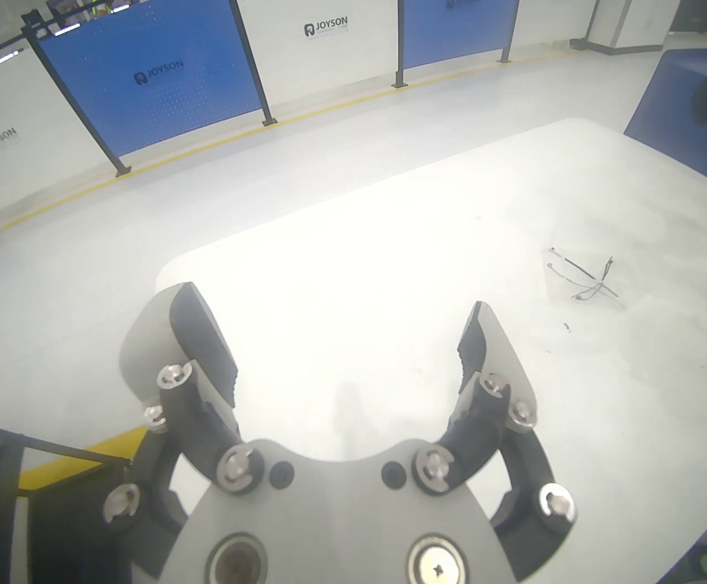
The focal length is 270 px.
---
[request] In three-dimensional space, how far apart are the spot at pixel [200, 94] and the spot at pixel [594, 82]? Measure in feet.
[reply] approximately 12.5 ft
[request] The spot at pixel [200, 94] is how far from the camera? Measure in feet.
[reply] approximately 7.2 ft
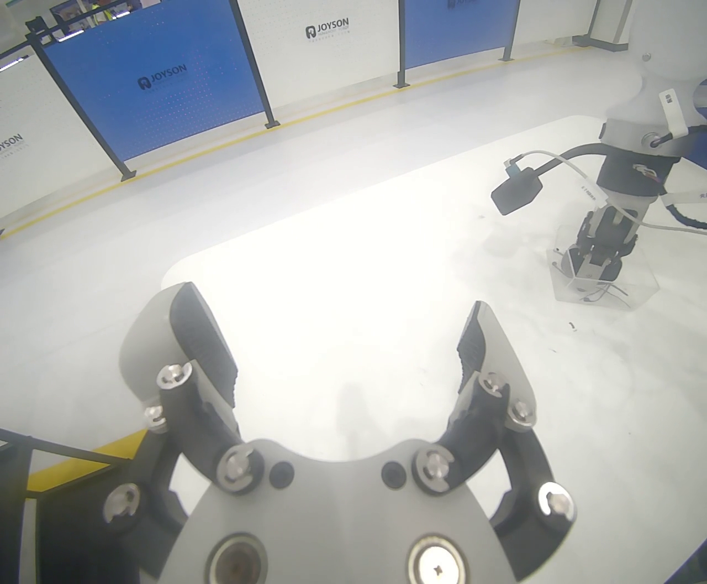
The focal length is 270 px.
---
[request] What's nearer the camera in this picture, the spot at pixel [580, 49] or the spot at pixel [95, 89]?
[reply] the spot at pixel [95, 89]
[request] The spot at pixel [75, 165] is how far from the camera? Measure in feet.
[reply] approximately 7.2 ft
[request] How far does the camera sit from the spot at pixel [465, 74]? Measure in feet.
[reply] approximately 8.9 ft
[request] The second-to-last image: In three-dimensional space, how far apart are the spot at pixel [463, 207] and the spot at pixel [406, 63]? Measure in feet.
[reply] approximately 10.1 ft
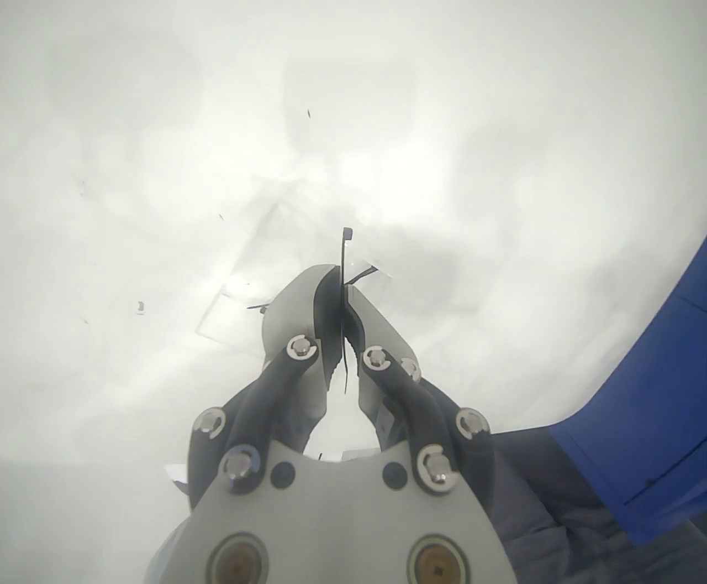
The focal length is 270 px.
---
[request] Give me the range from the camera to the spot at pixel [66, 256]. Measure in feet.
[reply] approximately 0.5 ft
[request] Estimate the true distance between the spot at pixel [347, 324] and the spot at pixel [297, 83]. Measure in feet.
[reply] approximately 0.4 ft
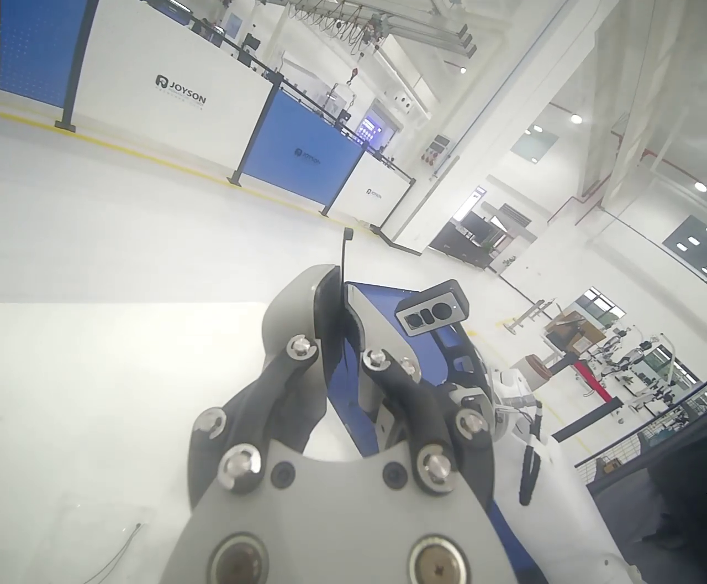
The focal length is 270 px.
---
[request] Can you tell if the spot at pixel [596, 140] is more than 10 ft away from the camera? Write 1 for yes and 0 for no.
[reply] 1
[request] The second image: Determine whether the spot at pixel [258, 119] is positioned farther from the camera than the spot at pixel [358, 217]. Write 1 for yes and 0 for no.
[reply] 1
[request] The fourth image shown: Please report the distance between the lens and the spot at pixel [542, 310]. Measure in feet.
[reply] approximately 18.3 ft
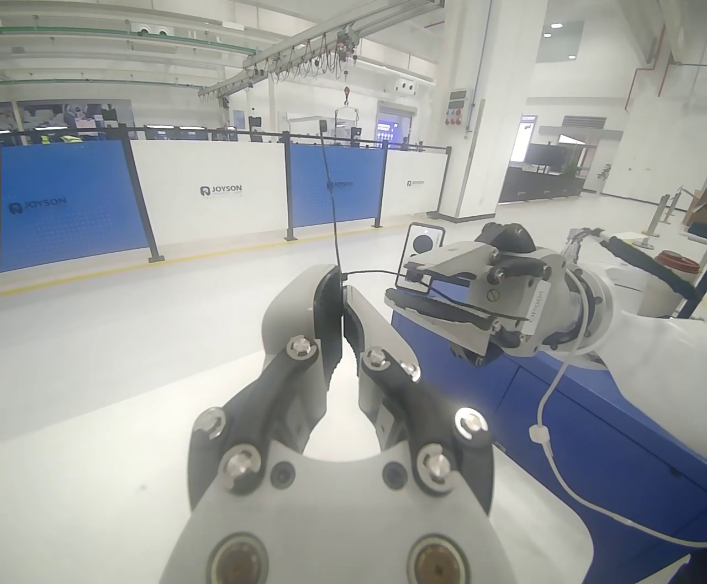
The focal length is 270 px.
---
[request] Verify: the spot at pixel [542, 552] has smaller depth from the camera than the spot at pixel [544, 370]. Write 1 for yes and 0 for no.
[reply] 1
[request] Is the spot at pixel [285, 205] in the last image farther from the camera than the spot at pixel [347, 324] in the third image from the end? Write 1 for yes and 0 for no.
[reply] 1
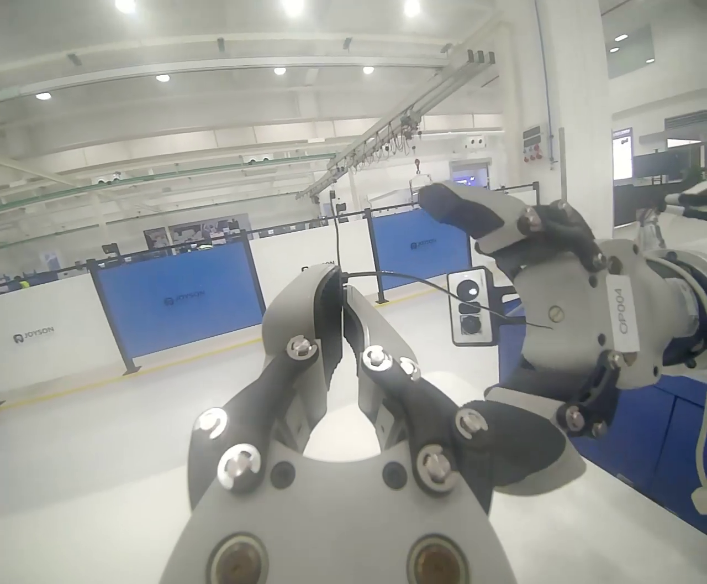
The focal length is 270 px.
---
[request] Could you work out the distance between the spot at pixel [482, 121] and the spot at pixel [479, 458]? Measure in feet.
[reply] approximately 25.9 ft
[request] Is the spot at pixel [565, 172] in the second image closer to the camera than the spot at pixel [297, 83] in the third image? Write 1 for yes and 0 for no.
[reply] 0
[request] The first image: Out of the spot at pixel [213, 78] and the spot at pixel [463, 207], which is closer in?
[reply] the spot at pixel [463, 207]
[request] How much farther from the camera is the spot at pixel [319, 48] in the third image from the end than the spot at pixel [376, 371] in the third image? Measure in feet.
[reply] 16.8 ft
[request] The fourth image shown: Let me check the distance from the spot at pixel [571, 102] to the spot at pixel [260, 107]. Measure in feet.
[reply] approximately 20.5 ft
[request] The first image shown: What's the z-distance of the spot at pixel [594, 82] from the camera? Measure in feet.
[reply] approximately 7.8 ft
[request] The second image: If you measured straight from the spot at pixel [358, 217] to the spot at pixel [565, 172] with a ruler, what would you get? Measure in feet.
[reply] approximately 1.3 ft
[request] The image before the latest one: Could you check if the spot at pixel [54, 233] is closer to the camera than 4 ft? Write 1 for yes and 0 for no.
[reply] 0
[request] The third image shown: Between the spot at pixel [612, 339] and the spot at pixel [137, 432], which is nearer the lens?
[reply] the spot at pixel [137, 432]
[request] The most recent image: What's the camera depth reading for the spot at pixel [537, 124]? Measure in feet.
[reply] approximately 11.3 ft
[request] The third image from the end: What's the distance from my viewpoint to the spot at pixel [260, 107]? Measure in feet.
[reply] approximately 8.3 ft
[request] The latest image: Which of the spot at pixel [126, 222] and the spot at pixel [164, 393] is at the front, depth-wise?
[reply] the spot at pixel [164, 393]
